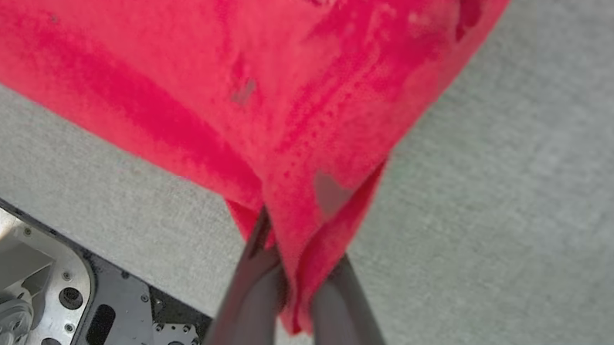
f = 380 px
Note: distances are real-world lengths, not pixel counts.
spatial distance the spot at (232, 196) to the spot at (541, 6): 0.11 meters
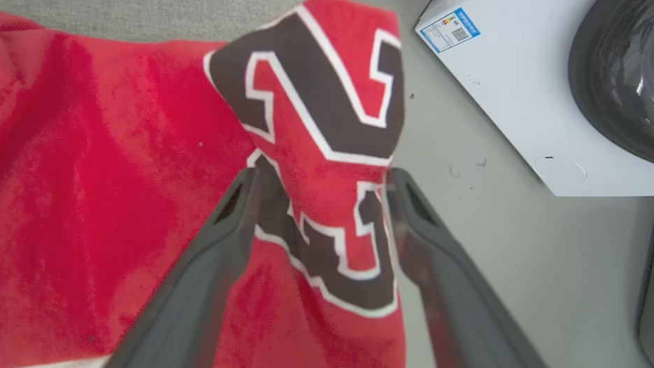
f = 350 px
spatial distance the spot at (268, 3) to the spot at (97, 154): 0.14 meters
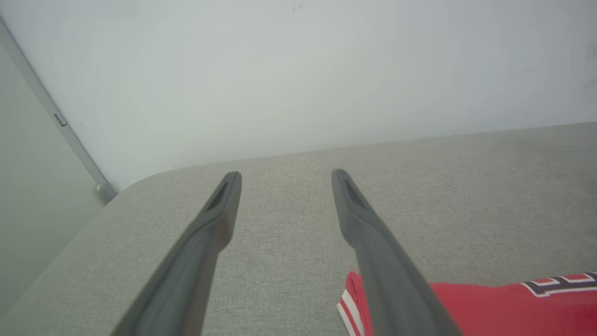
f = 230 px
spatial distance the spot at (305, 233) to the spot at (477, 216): 0.20 meters
